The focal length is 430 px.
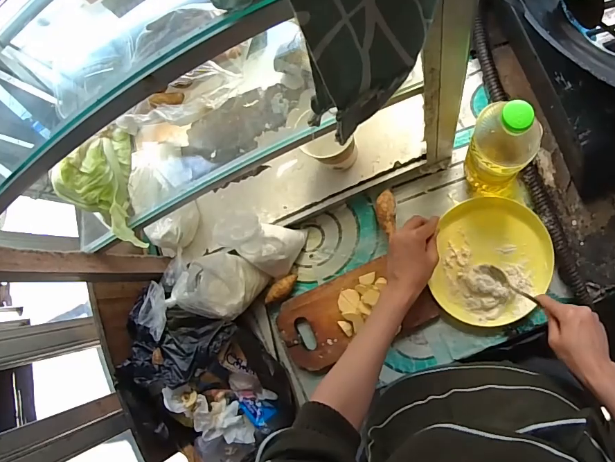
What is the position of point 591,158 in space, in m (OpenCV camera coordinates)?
(0.373, -0.099, 0.470)

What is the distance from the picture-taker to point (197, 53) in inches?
9.49

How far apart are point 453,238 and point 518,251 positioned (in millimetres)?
95

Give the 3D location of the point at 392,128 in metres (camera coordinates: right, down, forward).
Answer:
(0.118, -0.146, 0.587)

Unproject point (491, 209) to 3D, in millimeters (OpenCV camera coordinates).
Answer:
(254, -30, 553)

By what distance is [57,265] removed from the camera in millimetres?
420

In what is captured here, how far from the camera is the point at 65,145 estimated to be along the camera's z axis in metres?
0.27

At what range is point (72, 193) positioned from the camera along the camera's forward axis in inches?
17.74

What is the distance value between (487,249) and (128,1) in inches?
23.12

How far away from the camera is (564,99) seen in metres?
0.47

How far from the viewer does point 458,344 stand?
0.57 m

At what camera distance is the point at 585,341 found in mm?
397

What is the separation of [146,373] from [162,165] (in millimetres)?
315

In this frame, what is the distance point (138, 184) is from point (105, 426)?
0.36 meters

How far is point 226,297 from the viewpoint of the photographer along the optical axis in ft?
1.96

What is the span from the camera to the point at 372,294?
0.59m
